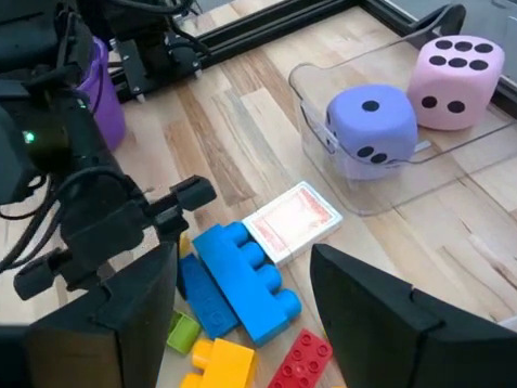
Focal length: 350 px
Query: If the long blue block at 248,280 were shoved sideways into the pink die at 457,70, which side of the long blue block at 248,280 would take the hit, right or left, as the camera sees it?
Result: right
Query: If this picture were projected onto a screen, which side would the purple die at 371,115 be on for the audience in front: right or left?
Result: right
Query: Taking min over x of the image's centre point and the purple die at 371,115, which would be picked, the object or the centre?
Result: the centre
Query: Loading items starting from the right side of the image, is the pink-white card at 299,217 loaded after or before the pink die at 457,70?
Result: after
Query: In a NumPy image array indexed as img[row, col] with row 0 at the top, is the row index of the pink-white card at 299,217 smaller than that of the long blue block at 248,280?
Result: yes
